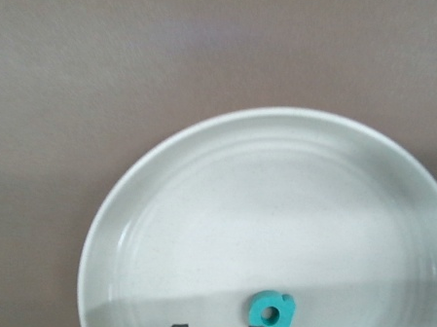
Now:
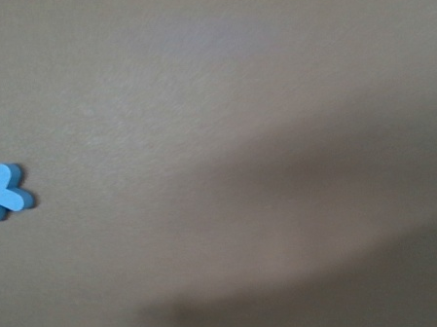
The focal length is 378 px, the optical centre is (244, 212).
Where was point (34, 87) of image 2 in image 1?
out of view
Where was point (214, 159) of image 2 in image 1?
out of view
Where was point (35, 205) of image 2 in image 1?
out of view
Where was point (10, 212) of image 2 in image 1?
out of view
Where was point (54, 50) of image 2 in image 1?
out of view
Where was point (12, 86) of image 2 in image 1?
out of view
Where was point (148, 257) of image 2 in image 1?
out of view
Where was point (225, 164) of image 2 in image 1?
out of view
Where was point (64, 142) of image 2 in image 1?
out of view
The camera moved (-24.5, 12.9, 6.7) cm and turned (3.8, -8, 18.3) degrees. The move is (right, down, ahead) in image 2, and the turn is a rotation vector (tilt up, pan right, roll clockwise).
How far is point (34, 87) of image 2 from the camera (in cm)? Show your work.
Same point in image 1: out of view, so can't triangulate
Estimated depth ≈ 16.8 cm
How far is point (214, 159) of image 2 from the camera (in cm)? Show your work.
Same point in image 1: out of view, so can't triangulate
Estimated depth ≈ 17.0 cm
